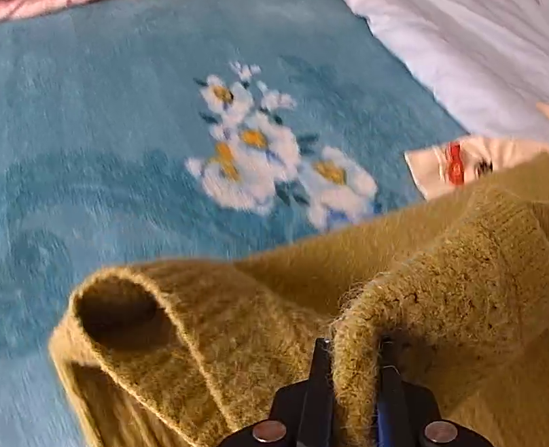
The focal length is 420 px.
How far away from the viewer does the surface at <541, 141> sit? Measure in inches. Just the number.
15.6
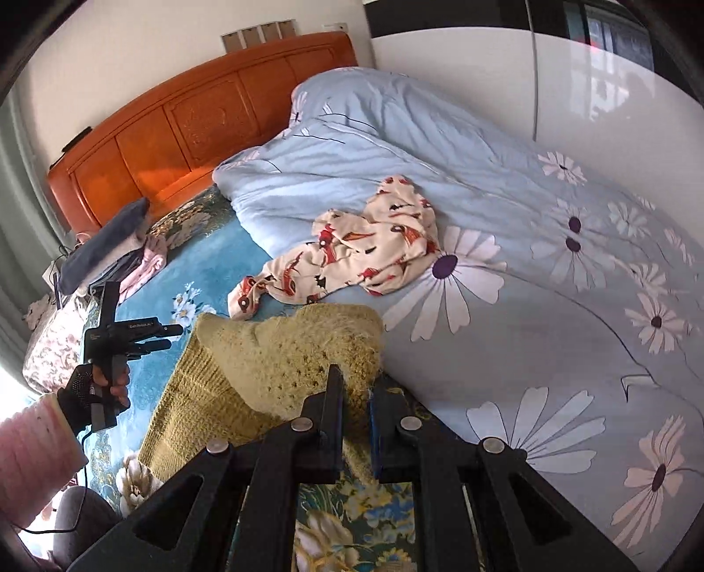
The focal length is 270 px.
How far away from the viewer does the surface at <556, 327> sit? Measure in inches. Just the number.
10.5
